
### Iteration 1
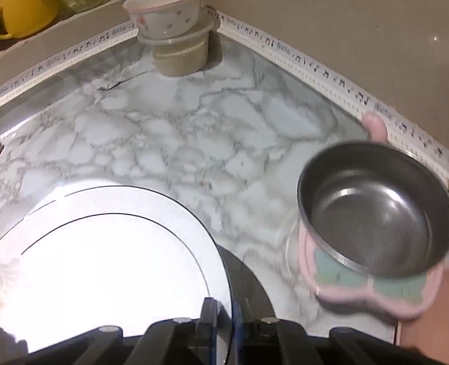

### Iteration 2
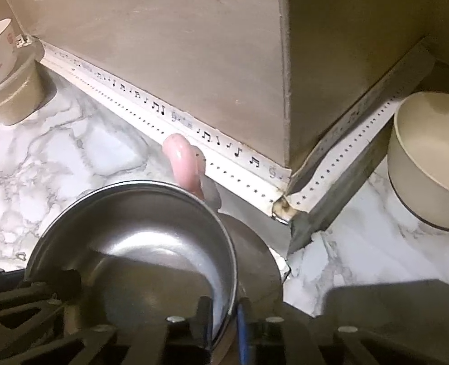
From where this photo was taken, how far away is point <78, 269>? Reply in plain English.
Its depth is about 187 millimeters.
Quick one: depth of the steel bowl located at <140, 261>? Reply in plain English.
Looks like 195 millimeters.
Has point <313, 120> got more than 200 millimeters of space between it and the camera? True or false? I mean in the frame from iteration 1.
True.
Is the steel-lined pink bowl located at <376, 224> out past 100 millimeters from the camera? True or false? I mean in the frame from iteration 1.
True.
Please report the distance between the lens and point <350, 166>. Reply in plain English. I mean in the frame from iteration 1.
Approximately 268 millimeters.
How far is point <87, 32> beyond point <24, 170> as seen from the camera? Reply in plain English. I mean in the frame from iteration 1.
Point <87, 32> is farther by 65 millimeters.
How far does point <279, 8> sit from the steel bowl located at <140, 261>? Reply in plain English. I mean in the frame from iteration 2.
About 155 millimeters apart.
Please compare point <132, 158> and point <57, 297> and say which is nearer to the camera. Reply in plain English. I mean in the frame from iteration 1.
Pretty sure it's point <57, 297>.
